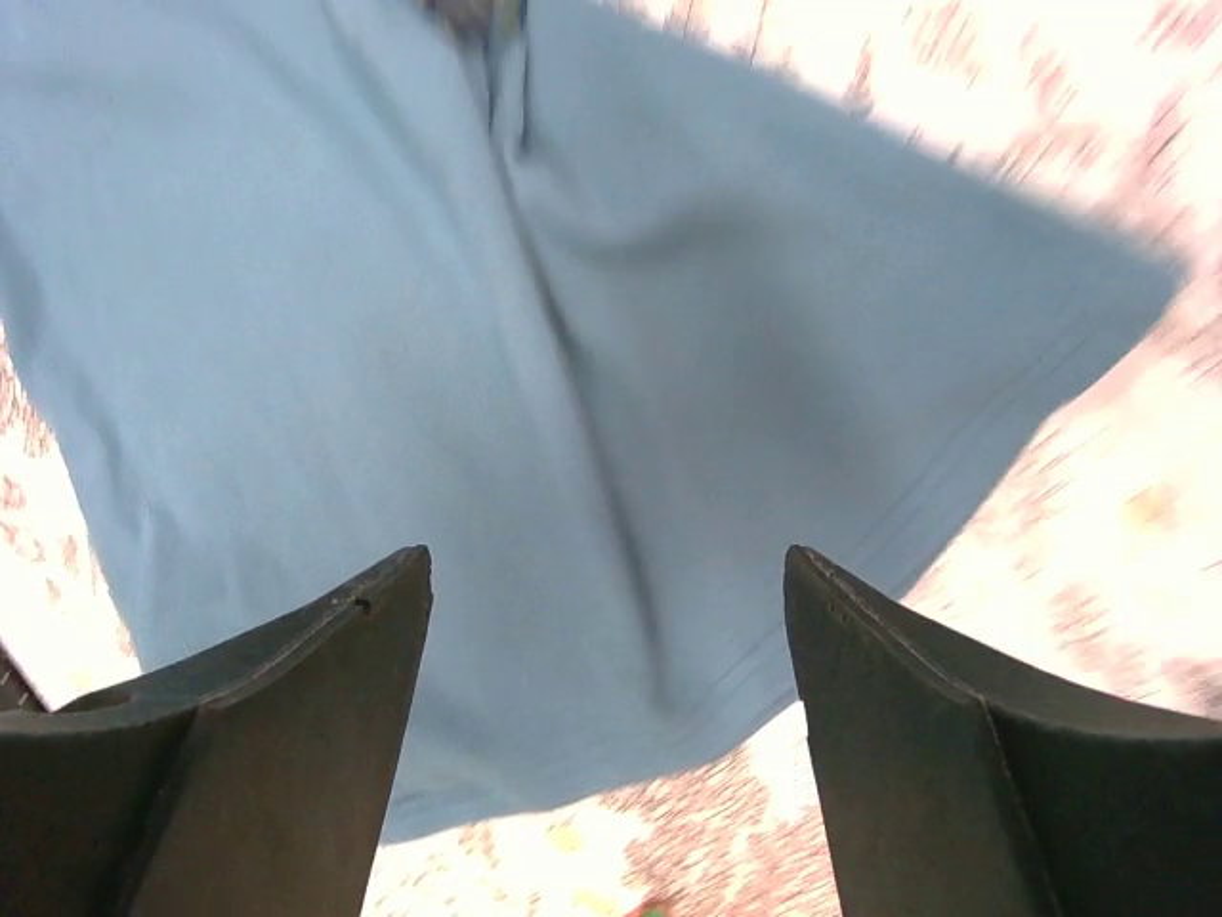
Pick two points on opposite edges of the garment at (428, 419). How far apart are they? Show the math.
Real size ~ 32.8 cm
Edges: (48, 419), (1043, 419)
Apparent size = 1043 - 48 = 995 px
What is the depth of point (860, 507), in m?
0.22
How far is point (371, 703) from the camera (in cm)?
11.3
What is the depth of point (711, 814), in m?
0.25
